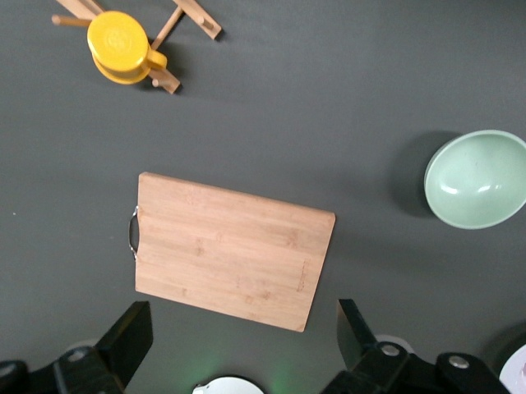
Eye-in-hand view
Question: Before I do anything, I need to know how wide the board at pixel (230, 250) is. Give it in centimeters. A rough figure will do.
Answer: 33 cm

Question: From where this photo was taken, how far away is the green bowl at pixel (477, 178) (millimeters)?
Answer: 459 mm

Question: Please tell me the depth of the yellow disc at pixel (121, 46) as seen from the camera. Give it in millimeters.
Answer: 379 mm

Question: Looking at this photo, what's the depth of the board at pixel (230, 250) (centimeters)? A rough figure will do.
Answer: 55 cm

